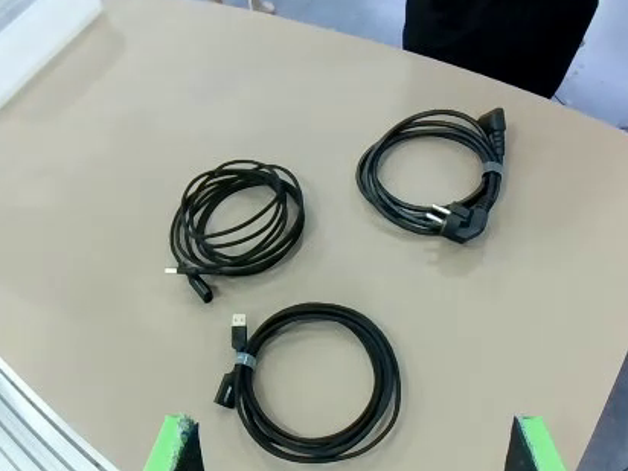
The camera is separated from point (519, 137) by 59.2cm.
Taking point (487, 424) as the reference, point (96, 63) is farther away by 37.6cm.
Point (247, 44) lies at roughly 76.0cm from the camera.
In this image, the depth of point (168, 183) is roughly 65.1cm.
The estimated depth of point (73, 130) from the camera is 74.3cm.
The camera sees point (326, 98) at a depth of 67.2cm.
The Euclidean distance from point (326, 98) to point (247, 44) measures 17.5cm.
